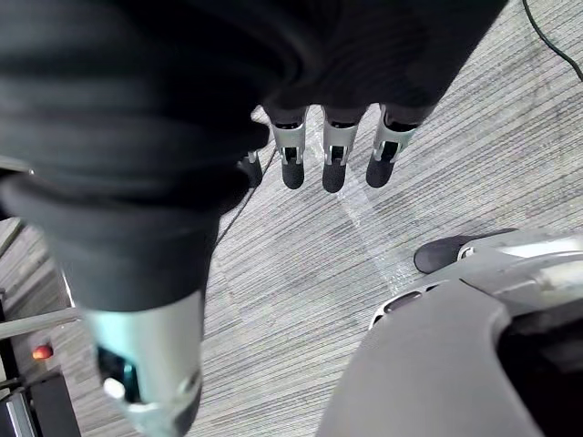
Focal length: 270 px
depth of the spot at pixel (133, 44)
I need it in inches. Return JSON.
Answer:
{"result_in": 1.5}
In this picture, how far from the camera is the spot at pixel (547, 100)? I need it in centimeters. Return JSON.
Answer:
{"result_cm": 44.5}
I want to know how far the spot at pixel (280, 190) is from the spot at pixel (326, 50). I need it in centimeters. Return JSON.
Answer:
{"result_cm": 57.3}
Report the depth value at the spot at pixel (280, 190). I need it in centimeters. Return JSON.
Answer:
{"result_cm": 63.7}
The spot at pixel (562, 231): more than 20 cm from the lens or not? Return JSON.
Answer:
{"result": true}
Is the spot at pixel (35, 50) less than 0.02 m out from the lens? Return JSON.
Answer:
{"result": false}
